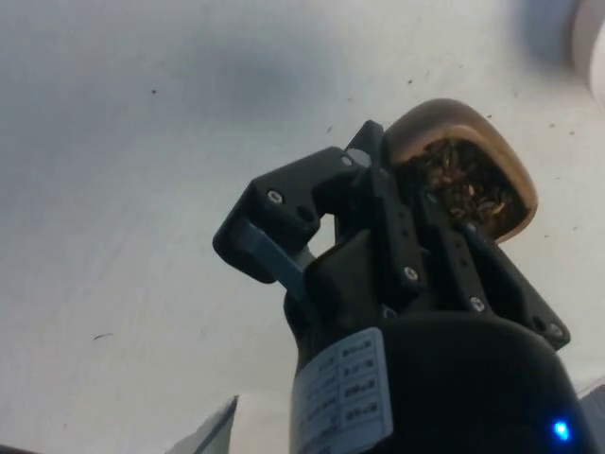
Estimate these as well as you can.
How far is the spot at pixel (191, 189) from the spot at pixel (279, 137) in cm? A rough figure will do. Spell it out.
seven centimetres
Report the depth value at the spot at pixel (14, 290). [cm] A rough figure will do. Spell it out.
forty-two centimetres
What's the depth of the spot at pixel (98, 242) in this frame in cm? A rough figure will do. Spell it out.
forty-one centimetres
